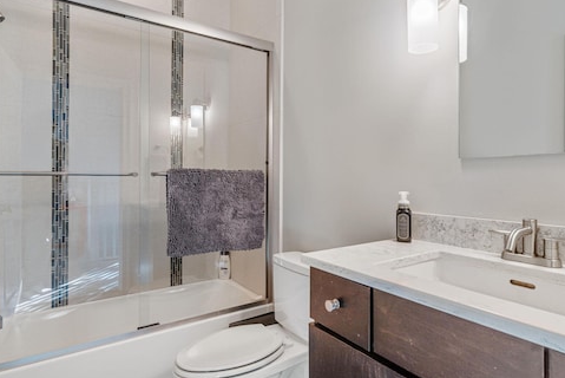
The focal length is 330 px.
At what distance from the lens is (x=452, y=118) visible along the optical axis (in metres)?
1.07

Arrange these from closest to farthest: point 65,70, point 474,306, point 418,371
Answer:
1. point 474,306
2. point 418,371
3. point 65,70

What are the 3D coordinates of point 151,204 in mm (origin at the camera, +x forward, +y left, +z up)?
(2091, 791, -97)

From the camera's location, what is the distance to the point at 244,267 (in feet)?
7.30

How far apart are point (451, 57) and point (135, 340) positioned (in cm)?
185

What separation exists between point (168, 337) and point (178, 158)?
1.01 metres

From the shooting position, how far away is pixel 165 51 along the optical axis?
83.4 inches

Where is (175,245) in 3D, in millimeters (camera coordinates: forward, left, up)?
(1689, 526, -280)

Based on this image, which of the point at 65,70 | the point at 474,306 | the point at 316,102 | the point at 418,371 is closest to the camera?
the point at 474,306

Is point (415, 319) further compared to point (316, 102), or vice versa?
point (316, 102)

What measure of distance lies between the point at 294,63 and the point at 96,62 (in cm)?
122

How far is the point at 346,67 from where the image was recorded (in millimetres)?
1517

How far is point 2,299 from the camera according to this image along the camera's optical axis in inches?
73.3

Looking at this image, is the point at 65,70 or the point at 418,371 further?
the point at 65,70

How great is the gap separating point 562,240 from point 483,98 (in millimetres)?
487

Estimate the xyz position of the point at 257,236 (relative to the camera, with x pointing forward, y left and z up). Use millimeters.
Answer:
(1923, 134, -279)

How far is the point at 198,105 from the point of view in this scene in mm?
2183

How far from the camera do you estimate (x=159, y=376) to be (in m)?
1.71

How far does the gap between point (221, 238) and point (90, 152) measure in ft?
3.20

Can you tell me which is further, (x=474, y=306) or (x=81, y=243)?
(x=81, y=243)

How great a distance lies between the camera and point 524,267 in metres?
0.77

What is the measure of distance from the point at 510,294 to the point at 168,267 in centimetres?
194

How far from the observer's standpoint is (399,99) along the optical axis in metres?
1.25
